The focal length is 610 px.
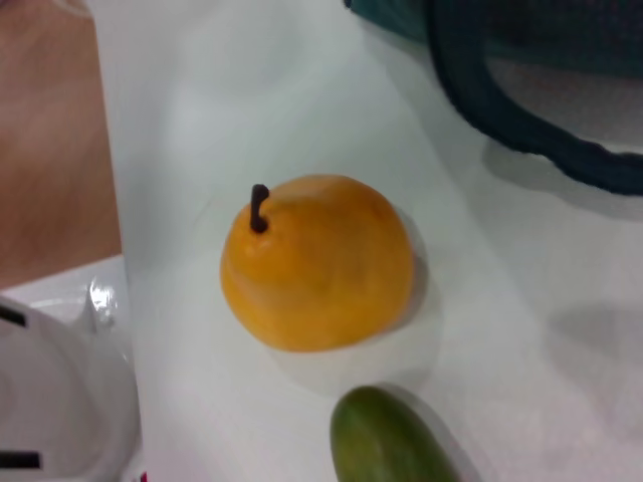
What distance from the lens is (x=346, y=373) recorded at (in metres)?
0.241

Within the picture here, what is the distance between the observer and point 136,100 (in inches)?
12.02

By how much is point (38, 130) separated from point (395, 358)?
121.1 cm

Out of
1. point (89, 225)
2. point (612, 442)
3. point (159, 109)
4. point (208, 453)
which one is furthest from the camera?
point (89, 225)

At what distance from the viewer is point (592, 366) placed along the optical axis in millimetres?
217

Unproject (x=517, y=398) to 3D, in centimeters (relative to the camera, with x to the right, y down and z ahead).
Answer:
(6.8, 5.6, 22.1)

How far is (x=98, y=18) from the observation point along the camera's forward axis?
32.6cm

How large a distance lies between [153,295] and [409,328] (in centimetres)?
11.7

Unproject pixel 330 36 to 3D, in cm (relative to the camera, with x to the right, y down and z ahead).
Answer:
(0.1, -9.5, 28.2)

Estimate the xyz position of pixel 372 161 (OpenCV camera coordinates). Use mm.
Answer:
(19, -35, 260)

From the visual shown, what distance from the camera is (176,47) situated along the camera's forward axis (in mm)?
307

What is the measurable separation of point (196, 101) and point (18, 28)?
1.287 m

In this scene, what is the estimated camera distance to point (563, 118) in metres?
0.238

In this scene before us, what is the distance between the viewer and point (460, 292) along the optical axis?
0.774 feet

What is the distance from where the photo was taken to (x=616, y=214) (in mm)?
226

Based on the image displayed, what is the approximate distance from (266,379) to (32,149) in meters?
1.162

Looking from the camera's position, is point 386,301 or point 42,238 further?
point 42,238

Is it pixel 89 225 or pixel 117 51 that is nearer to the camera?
pixel 117 51

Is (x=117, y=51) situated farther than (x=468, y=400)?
Yes

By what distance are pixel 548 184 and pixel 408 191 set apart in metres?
0.054

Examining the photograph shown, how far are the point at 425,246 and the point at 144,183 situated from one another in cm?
13.8

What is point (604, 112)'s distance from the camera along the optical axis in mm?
234

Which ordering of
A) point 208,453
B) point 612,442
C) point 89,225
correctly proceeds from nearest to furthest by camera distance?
point 612,442, point 208,453, point 89,225
